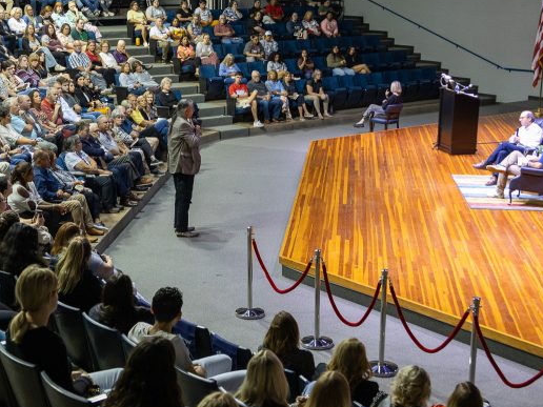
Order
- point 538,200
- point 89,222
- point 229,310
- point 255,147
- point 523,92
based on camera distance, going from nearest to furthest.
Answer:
1. point 229,310
2. point 89,222
3. point 538,200
4. point 255,147
5. point 523,92

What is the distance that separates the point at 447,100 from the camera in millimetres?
12172

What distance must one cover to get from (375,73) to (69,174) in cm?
1000

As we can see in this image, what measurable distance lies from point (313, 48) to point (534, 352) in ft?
42.1

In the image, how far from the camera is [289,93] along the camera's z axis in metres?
16.4

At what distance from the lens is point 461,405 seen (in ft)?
12.4

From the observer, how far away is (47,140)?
10.3 metres

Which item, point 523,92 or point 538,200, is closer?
point 538,200

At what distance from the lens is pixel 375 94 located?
1736 cm

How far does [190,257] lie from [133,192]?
224 centimetres

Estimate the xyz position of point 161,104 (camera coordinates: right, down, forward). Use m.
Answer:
(-1.72, -1.54, 14.05)

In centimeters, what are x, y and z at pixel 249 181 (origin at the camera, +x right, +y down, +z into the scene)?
(-28, -28, 1158)

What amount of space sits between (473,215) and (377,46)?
10.3 m

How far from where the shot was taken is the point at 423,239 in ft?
27.8

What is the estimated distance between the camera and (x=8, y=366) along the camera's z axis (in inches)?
144

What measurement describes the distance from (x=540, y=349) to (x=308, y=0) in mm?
14887

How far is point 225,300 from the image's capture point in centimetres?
718

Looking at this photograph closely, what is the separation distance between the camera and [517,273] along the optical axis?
747 centimetres

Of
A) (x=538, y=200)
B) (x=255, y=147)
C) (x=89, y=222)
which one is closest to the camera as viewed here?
(x=89, y=222)

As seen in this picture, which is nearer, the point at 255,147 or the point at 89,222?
the point at 89,222

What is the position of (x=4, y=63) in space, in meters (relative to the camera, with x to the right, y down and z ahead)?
(-3.83, -2.02, 12.71)

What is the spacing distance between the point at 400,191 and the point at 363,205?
77 cm
